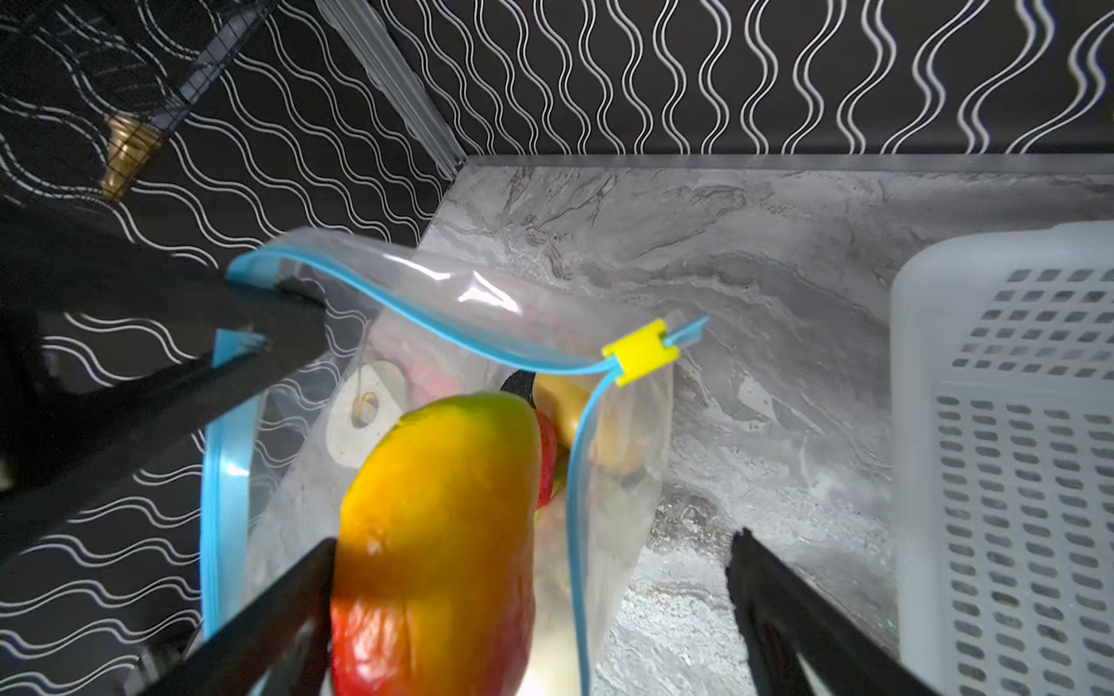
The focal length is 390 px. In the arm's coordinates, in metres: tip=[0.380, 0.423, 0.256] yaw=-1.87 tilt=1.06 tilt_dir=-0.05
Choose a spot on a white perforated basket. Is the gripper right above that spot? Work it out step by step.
White perforated basket: at (992, 404)
Going straight down, the gripper lands at: (533, 559)
Error right in the picture ≈ 0.216 m
Error up in the picture ≈ 0.086 m
Picture right, in the arm's axes = (cos(yaw), sin(yaw)) = (cos(-1.87), sin(-1.87)) = (-0.295, -0.956)
Picture up, in the arm's axes = (-sin(yaw), cos(yaw)) = (0.956, -0.295)
Move = error right * picture right + error up * picture up = 0.216 * (-0.295, -0.956) + 0.086 * (0.956, -0.295) = (0.018, -0.232) m
Target = tip + move = (0.380, 0.423) + (0.018, -0.232) = (0.398, 0.191) m
Length of the move = sqrt(0.018^2 + (-0.232)^2) = 0.233 m
Lined up (within 0.02 m)? 0.233 >= 0.02, so no
